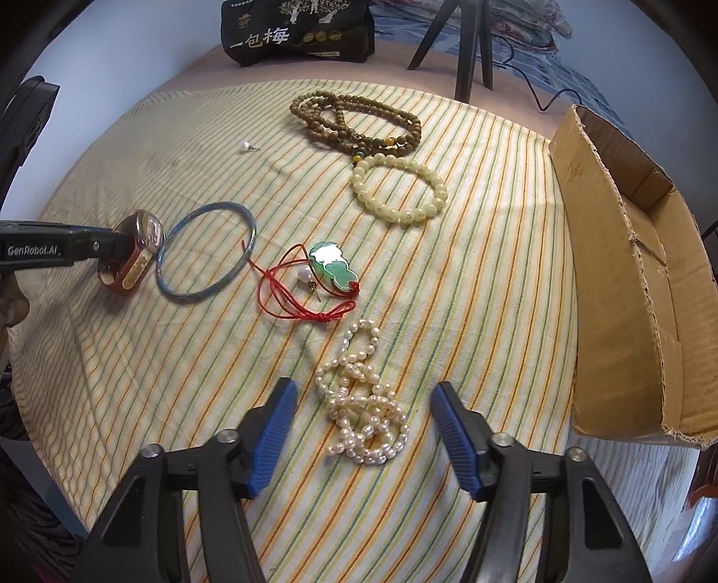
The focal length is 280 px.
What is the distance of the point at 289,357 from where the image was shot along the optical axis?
0.122 meters

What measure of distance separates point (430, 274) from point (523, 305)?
55 mm

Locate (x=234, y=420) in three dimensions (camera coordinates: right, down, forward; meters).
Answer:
(-0.058, 0.050, 0.111)

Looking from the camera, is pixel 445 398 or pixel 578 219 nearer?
pixel 445 398

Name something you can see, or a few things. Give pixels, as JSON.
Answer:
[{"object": "thin blue ring bangle", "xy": [207, 253]}, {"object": "dark wooden bead strand", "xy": [354, 117]}, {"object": "brown cardboard box", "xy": [628, 278]}]

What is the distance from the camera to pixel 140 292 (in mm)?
134

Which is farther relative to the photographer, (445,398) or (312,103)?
(312,103)

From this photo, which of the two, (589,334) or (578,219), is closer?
(589,334)

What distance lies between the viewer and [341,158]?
0.560ft

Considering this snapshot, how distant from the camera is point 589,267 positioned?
0.117m

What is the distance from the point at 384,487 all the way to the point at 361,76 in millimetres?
385

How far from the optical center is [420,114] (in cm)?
19.7

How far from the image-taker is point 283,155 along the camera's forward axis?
172mm

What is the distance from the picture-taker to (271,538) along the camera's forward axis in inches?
3.57

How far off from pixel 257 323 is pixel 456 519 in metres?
0.134

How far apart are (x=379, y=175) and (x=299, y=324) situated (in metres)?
0.109

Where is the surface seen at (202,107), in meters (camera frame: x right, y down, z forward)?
(-0.188, -0.241, 0.219)

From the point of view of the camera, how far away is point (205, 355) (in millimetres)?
121
